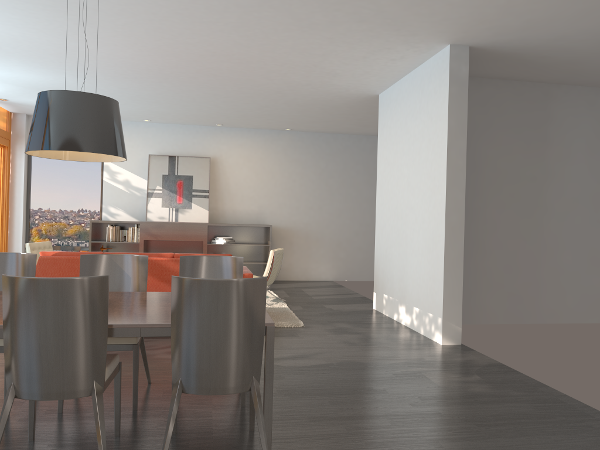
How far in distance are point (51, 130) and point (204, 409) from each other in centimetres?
196

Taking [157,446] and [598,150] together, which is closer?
[157,446]

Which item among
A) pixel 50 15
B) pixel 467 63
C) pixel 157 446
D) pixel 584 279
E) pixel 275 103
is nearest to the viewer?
pixel 157 446

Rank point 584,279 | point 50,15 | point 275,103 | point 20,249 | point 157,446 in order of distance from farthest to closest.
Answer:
point 20,249 > point 275,103 > point 584,279 > point 50,15 > point 157,446

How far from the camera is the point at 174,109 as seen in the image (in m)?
9.12

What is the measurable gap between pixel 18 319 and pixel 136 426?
112 centimetres

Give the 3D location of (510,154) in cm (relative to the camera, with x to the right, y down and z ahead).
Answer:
(271, -84, 670)

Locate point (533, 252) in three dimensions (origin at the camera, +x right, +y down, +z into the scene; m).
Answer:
(3.04, 0.41, 6.77)

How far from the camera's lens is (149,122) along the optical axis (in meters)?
10.4

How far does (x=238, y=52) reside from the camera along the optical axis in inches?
232

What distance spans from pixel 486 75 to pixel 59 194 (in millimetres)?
8063

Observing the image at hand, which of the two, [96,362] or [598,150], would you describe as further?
[598,150]

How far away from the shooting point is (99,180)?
10323mm

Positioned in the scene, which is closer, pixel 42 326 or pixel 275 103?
pixel 42 326

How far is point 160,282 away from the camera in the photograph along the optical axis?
5806 mm

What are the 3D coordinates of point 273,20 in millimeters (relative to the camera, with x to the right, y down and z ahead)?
(-253, -1895, 4931)

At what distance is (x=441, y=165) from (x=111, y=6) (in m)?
3.59

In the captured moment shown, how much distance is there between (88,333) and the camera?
2.44 m

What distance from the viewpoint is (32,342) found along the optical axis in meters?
2.37

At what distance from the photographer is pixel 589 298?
692cm

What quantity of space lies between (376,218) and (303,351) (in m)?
3.10

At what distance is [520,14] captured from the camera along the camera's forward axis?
4.62 metres

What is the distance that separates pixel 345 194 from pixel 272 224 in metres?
1.72
